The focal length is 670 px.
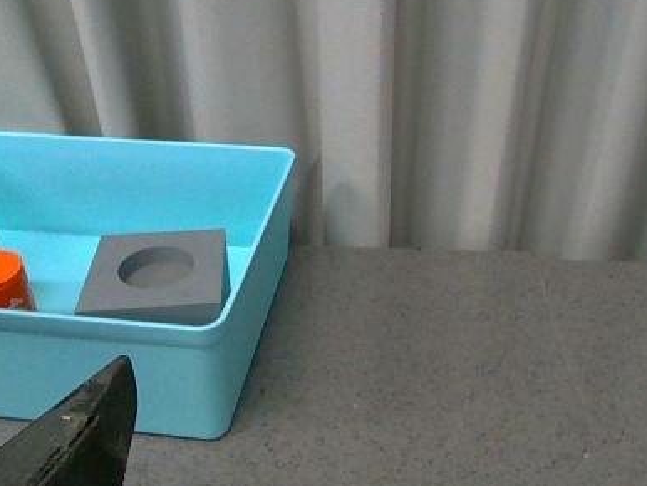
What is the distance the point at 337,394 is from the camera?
0.461 metres

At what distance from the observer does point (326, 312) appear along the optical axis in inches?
21.09

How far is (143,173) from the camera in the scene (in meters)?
0.589

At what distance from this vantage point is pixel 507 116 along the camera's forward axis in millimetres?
552

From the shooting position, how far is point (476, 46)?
0.533 m

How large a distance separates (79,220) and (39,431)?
57.6 cm

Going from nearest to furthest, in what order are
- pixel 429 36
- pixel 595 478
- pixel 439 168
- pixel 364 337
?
1. pixel 595 478
2. pixel 364 337
3. pixel 429 36
4. pixel 439 168

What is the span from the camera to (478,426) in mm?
435

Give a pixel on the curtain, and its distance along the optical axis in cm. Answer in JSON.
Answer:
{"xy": [475, 17], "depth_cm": 52.2}

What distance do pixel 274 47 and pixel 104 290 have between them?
0.256 meters

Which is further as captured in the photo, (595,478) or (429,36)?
(429,36)

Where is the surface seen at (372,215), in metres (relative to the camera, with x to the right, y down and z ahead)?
(0.045, -0.025, 0.606)

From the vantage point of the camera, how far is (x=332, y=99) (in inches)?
21.89

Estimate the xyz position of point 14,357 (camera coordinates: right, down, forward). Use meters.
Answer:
(-0.184, 0.068, 0.403)

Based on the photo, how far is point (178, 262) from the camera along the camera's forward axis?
1.546ft

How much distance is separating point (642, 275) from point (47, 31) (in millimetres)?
555

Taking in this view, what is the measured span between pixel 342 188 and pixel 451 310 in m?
0.149

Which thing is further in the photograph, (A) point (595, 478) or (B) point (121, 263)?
(B) point (121, 263)
